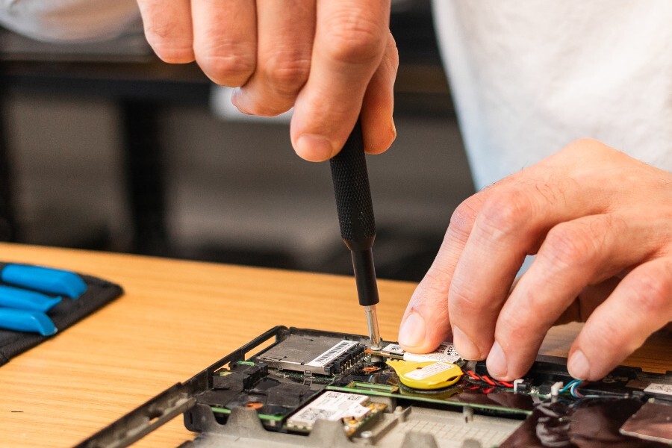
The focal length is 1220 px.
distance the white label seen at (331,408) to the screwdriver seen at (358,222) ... 6.6 centimetres
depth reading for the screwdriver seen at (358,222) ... 40.2 centimetres
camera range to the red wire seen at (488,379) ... 39.0 centimetres
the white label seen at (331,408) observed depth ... 37.0 centimetres
